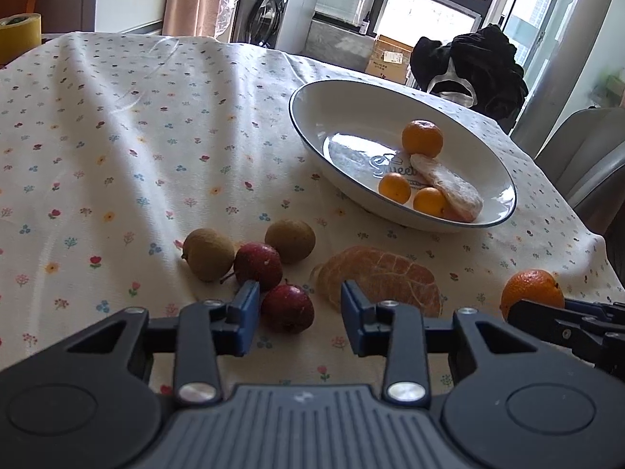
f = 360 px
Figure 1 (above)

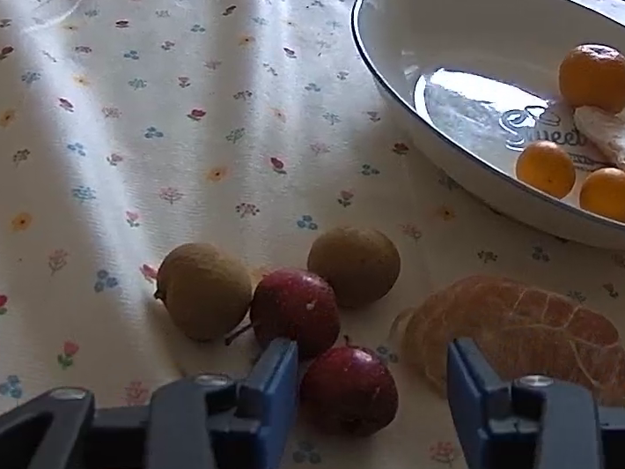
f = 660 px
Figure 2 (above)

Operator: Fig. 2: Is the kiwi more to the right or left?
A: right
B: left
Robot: B: left
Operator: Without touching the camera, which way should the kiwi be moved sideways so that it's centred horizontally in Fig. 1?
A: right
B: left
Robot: A: right
